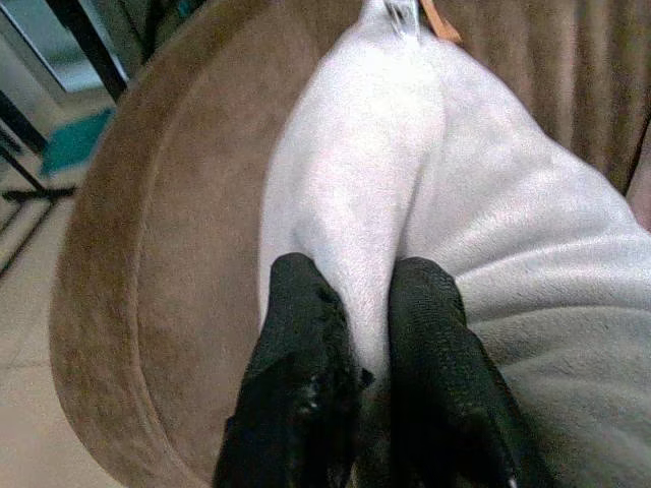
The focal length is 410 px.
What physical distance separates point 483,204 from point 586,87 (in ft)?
0.966

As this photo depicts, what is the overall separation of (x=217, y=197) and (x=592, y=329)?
0.266m

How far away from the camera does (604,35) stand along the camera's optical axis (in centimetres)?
31.5

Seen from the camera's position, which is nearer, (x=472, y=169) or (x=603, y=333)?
(x=603, y=333)

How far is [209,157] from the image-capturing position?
0.299 m

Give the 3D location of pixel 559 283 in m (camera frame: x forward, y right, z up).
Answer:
(0.089, 0.050, -0.009)

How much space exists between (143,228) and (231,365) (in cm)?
12.0

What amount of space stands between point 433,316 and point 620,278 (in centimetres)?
4.6

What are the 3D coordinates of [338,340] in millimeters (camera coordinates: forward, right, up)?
(63, 2, -15)

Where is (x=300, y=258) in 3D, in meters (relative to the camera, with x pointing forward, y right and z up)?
(0.081, -0.005, -0.004)

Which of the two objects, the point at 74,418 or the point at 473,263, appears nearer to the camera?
the point at 473,263

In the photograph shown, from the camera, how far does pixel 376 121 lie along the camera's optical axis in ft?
0.377

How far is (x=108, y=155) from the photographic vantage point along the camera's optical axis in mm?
288

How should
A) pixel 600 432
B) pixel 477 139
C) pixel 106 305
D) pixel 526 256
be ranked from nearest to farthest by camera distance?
pixel 600 432, pixel 526 256, pixel 477 139, pixel 106 305

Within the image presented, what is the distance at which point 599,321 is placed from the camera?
0.248ft

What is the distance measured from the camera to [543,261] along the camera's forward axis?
0.095 meters

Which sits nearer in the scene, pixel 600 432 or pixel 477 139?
pixel 600 432

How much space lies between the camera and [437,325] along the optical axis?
66 millimetres

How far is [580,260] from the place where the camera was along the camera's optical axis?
92 millimetres

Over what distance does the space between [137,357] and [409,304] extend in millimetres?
248

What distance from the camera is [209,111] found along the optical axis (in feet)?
0.991

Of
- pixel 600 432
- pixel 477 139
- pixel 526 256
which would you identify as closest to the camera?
pixel 600 432

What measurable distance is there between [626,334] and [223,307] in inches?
10.63
